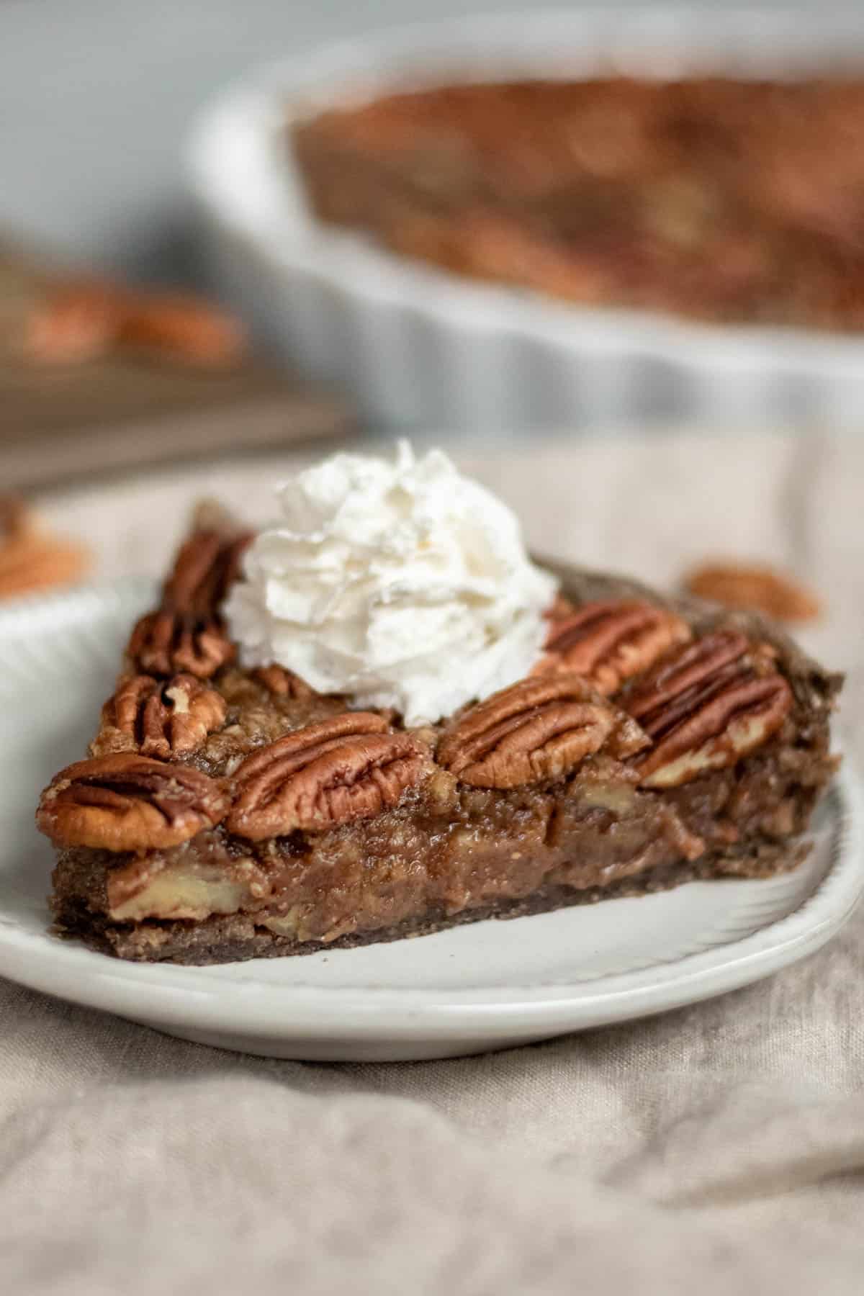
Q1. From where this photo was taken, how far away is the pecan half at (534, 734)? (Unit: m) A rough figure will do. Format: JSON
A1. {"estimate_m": 0.37}

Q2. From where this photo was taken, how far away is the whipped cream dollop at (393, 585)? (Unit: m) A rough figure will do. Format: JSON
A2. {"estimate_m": 0.38}

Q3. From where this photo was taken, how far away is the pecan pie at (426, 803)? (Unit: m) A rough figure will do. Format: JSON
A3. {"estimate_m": 0.37}

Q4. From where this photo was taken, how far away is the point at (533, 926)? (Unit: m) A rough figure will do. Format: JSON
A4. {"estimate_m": 0.37}

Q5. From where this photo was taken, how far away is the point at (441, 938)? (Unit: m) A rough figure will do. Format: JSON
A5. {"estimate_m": 0.37}

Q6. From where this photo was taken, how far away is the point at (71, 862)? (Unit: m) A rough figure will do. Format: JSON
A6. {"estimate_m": 0.35}

